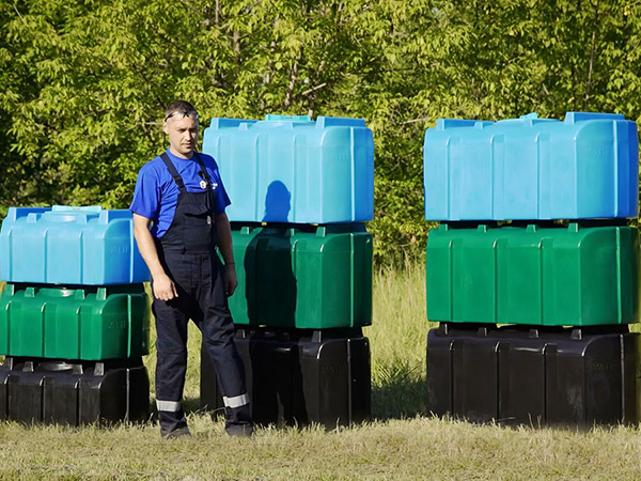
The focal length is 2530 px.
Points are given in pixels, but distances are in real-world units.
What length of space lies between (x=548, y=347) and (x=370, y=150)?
1.63 metres

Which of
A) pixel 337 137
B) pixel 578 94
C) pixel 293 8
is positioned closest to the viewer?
pixel 337 137

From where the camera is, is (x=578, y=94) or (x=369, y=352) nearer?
(x=369, y=352)

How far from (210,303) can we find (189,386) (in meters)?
5.22

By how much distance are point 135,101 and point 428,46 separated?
3.70 metres

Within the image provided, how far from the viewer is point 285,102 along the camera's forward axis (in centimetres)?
3247

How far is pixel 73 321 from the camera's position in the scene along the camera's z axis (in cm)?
1455

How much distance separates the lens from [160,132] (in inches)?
1280

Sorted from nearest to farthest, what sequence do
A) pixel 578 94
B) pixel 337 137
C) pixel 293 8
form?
pixel 337 137 → pixel 293 8 → pixel 578 94

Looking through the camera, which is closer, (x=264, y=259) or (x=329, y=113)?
(x=264, y=259)

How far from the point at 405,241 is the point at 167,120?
87.8ft

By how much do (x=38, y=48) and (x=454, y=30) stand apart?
20.7ft

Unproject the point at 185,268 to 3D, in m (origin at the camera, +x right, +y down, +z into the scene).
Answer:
(-0.72, 0.15, 13.52)

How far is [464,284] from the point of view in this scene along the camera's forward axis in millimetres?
14789

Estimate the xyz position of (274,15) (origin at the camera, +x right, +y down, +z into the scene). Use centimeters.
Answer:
(-56, -273, 3069)

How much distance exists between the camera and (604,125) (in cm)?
1379

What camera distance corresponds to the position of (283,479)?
1120cm

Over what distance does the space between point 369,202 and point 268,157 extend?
64cm

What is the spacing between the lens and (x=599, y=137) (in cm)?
1379

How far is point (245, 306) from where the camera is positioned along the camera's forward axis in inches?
588

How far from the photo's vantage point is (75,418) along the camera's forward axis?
47.8 feet

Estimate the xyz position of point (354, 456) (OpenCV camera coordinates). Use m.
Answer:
(0.16, 1.06, 12.35)

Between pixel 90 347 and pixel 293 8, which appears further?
pixel 293 8
